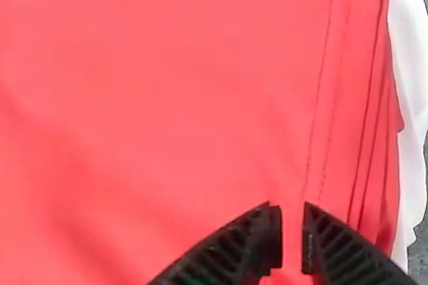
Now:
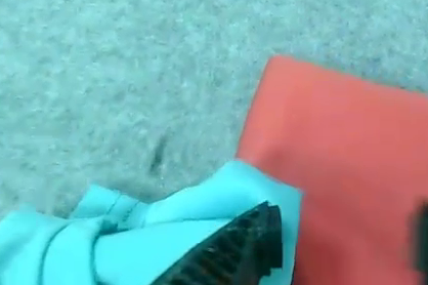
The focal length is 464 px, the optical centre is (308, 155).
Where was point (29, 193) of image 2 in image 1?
out of view
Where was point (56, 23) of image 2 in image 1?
out of view
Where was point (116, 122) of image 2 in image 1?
out of view
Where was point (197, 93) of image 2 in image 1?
out of view
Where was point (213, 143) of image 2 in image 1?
out of view
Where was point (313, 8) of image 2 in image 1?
out of view
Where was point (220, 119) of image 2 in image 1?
out of view
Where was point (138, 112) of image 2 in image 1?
out of view
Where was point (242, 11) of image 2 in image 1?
out of view
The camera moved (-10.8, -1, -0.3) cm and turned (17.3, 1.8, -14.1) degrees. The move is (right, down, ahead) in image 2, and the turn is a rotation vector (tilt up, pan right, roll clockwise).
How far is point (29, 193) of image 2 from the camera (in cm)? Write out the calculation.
Same point in image 1: out of view, so can't triangulate
Estimated depth ≈ 19.9 cm
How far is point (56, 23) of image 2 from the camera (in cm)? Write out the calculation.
Same point in image 1: out of view, so can't triangulate
Estimated depth ≈ 21.2 cm
